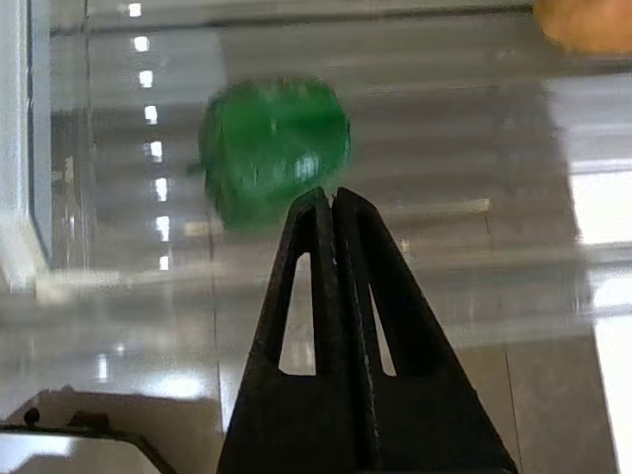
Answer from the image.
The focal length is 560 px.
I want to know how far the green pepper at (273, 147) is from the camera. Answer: It's roughly 25.7cm from the lens.
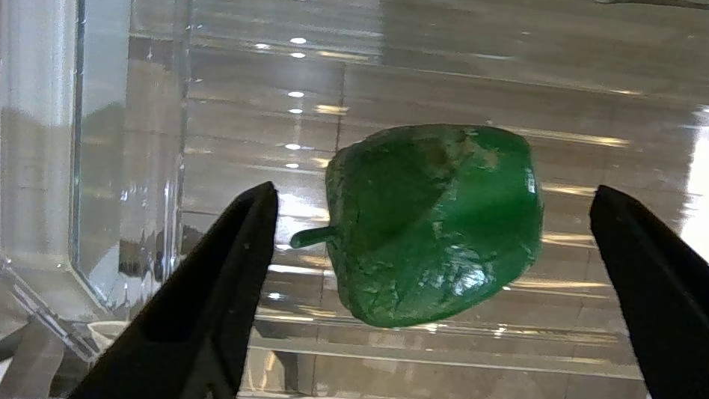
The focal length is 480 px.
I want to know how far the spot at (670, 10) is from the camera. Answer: It's roughly 24.5cm from the lens.
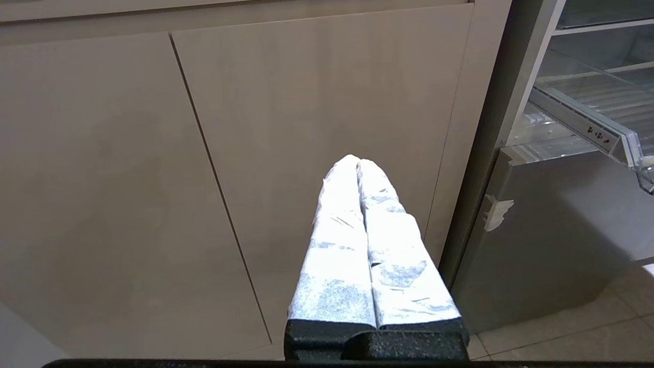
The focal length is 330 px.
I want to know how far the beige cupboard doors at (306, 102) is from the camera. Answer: It's roughly 54.8cm from the lens.
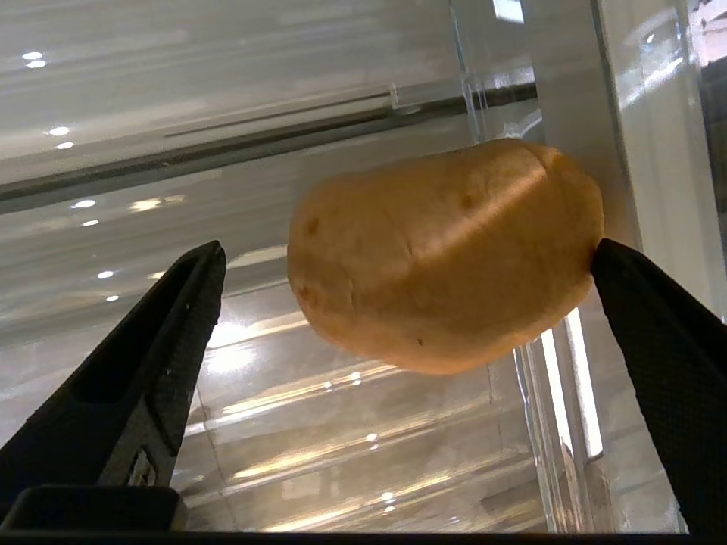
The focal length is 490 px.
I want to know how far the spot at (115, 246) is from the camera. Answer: It's roughly 19.2cm from the lens.
